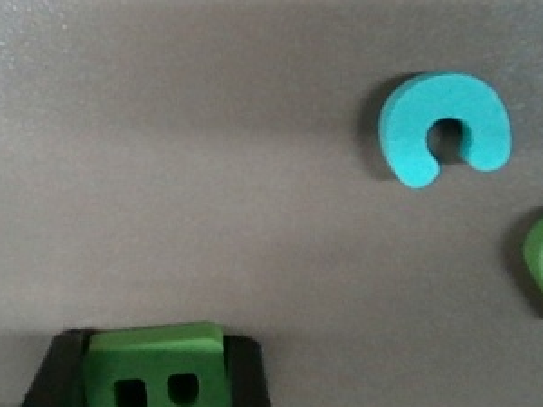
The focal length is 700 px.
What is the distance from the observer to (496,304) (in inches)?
6.35

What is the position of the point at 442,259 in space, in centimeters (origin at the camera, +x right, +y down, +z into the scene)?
(3.7, 1.2, 15.8)

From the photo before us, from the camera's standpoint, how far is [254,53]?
0.145m

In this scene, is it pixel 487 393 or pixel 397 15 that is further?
pixel 487 393

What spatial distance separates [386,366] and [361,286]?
1.9cm

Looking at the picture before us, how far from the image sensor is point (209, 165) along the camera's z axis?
0.492 ft

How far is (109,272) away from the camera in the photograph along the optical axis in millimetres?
154

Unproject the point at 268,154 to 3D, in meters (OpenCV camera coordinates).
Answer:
(-0.001, -0.011, 0.150)

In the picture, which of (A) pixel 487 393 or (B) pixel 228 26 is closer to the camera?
(B) pixel 228 26

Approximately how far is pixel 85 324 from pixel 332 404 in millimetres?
58

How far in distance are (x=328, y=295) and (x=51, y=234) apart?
6.2 cm

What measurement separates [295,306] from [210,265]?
0.021 meters

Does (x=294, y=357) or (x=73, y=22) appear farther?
(x=294, y=357)

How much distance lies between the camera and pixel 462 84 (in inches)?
5.59

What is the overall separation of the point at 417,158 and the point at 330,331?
0.044 metres

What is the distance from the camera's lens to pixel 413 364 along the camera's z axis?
0.536 feet

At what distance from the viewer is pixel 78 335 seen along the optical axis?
0.505 feet

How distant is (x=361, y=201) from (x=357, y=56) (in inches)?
1.22

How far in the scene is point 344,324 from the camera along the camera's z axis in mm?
160

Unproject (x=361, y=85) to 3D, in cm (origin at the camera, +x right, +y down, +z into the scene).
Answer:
(1.9, -2.5, 14.8)

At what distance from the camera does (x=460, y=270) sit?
0.159 meters
